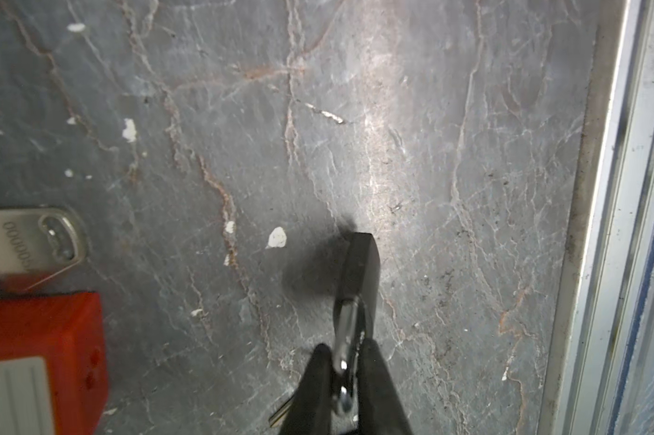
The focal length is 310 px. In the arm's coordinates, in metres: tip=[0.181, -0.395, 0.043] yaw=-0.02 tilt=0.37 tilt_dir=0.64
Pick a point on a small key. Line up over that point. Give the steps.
Small key: pixel (26, 245)
Where the gripper would land: (316, 299)
Gap right in the picture ≈ -0.085 m
Gap up in the picture ≈ 0.034 m
Picture right, in the arm's axes = (cos(yaw), sin(yaw)) = (cos(-0.02), sin(-0.02)) = (1.000, -0.020)
Picture up, in the arm's axes = (-sin(yaw), cos(yaw)) = (0.020, 1.000)
Move = gap right × picture right + gap up × picture up = -0.085 × (1.000, -0.020) + 0.034 × (0.020, 1.000) = (-0.084, 0.036) m
Target = tip + move = (0.181, -0.395) + (-0.084, 0.036) = (0.097, -0.359) m
Distance to move = √((-0.084)² + 0.036²) = 0.091 m
Lined up before the move (within 0.02 m)? 0.091 ≥ 0.02, so no
